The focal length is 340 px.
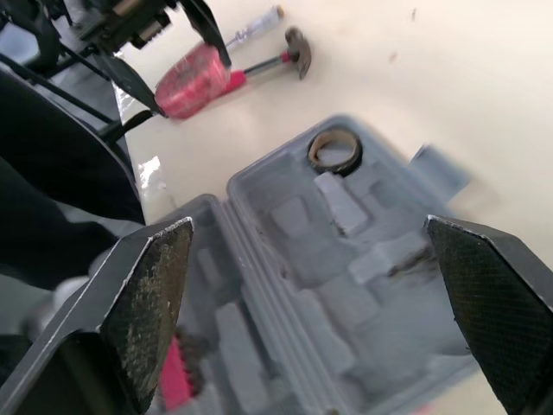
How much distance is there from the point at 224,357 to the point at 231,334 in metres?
0.01

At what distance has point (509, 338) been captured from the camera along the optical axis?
0.07 metres

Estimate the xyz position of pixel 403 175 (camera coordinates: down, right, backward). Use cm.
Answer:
(-2.2, 8.9, -23.4)

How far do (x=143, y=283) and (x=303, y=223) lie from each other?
0.615ft

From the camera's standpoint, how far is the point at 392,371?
0.18 m

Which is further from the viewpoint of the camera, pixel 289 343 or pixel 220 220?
pixel 220 220

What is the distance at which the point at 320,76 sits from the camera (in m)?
0.34

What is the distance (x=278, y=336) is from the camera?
0.647 ft

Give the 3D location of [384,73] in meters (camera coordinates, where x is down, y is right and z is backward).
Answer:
(-0.125, 0.101, -0.316)

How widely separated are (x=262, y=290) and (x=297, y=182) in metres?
0.09

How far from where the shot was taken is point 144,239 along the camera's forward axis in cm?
7.2

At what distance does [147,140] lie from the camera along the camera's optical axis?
1.269 feet

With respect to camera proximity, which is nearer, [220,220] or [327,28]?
[220,220]

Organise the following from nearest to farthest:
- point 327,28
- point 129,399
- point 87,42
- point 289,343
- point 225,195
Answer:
point 129,399
point 289,343
point 87,42
point 225,195
point 327,28

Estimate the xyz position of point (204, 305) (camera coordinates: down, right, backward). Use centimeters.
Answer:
(6.8, -5.0, -23.3)

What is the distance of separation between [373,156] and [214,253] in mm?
140

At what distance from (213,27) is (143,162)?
18.0cm

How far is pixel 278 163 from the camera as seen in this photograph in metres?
0.28

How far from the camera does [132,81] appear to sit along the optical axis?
24.3cm

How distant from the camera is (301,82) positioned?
35.0cm

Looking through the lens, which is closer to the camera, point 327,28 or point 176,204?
point 176,204

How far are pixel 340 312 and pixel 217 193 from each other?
156mm

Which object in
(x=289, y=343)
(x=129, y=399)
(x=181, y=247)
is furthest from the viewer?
(x=289, y=343)
